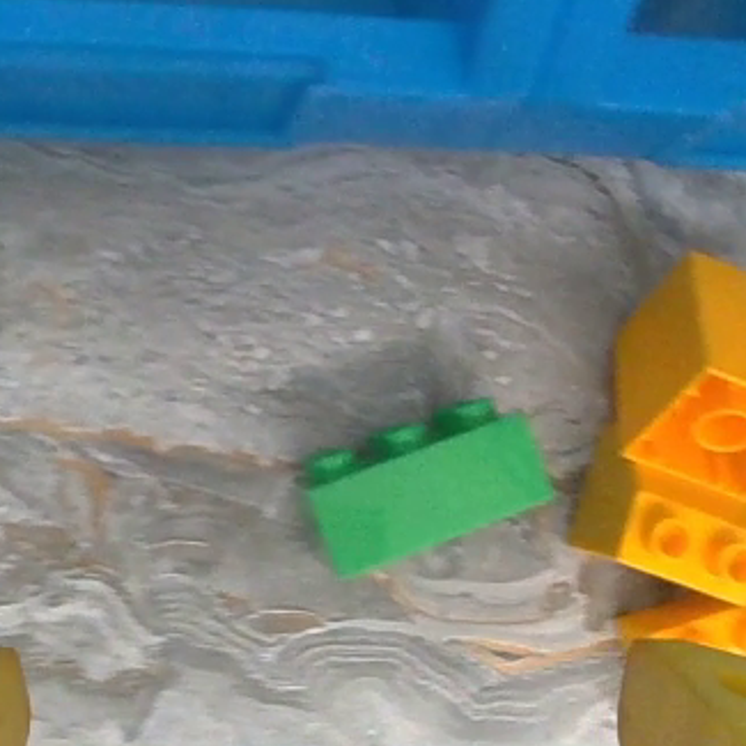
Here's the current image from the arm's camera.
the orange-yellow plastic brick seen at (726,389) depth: 18.7 cm.
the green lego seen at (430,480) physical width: 2.5 cm.
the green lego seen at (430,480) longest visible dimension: 4.8 cm.
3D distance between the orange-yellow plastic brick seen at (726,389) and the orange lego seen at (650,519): 3.2 cm.
